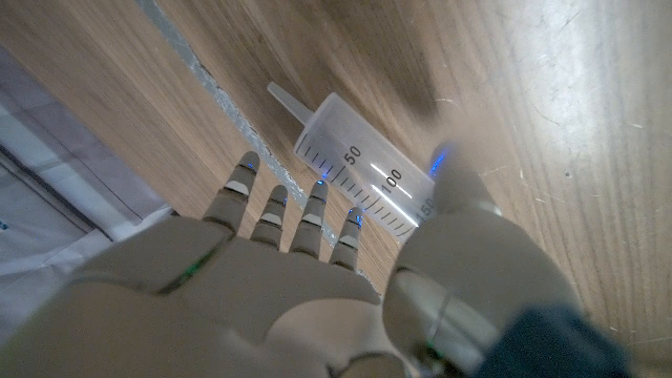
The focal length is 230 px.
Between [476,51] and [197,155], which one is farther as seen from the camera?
[197,155]

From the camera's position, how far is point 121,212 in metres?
0.336

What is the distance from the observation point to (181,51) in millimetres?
195

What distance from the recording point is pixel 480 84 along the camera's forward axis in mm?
137

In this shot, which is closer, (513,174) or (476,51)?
(476,51)

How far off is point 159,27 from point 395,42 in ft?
0.621

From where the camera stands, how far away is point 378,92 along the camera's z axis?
16.0 cm

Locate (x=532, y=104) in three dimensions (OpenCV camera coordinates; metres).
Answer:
(0.110, -0.049, 0.134)

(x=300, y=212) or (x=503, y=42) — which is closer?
(x=503, y=42)

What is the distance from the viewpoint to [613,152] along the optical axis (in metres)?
0.134

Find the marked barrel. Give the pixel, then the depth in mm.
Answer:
(361, 158), 146 mm

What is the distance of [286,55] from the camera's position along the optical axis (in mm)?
166

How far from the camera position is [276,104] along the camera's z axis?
0.194 m

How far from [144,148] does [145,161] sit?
27mm

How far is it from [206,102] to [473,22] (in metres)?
0.217

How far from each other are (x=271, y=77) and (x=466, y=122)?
0.143 m

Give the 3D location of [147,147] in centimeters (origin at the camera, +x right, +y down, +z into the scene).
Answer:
(-24.6, -5.9, 30.0)

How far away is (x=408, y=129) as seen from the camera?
16.7 cm
